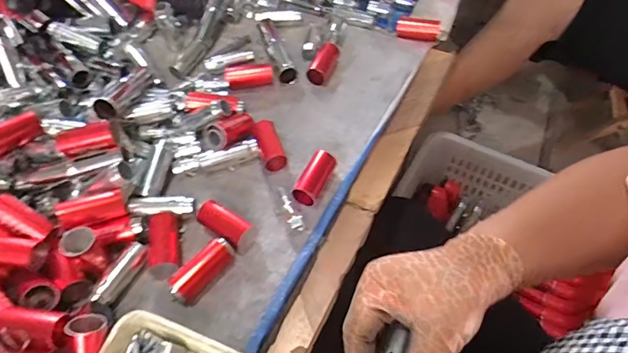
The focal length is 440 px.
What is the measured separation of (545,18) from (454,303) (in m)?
0.680

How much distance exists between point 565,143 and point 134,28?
3.705 ft

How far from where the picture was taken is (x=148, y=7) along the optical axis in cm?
64.1

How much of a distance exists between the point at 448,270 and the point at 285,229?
0.211 metres

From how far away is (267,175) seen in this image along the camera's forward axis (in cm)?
52.0

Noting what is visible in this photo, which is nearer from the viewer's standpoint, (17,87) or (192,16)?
(17,87)

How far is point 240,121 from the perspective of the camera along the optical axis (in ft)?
1.737

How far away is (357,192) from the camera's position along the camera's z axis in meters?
0.501

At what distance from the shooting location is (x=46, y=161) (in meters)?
0.499

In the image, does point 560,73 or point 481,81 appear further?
point 560,73

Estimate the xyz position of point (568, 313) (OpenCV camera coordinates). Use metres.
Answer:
(0.324, 0.174, 0.556)

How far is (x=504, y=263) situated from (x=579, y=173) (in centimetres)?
12.8

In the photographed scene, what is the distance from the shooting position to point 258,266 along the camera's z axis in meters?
0.449

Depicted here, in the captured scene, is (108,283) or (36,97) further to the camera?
(36,97)

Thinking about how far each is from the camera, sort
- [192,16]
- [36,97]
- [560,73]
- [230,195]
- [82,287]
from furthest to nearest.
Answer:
[560,73] → [192,16] → [36,97] → [230,195] → [82,287]

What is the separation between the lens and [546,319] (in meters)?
0.563

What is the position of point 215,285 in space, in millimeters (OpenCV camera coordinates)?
(-100, 111, 443)

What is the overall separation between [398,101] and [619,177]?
0.278 meters

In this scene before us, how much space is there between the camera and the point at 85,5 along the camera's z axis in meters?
0.629

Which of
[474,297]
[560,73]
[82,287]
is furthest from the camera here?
[560,73]

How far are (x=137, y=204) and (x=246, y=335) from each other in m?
0.191

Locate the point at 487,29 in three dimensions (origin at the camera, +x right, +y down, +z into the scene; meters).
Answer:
(0.314, -0.267, 0.792)

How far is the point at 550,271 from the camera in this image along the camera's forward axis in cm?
35.3
